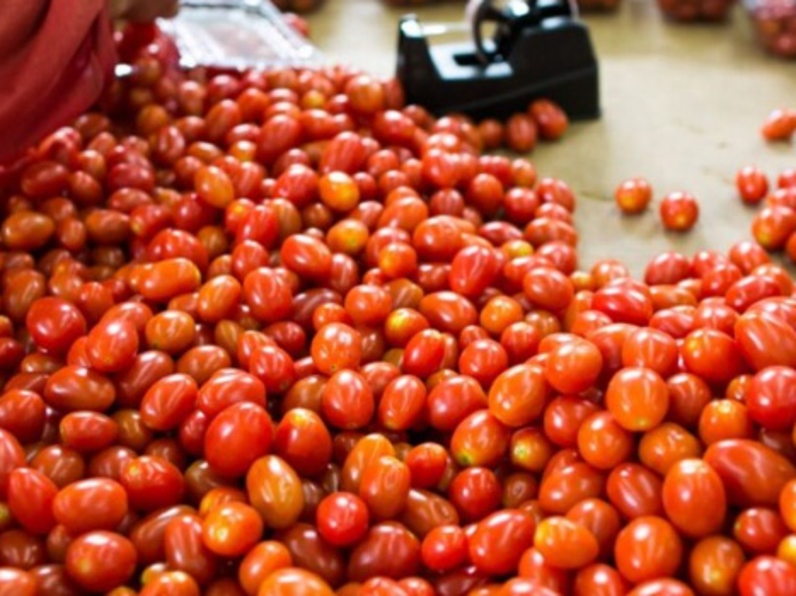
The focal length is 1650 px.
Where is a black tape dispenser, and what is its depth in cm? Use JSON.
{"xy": [507, 53], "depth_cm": 110.0}
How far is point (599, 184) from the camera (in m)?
1.049
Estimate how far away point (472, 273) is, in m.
0.888
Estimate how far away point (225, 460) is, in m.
0.779
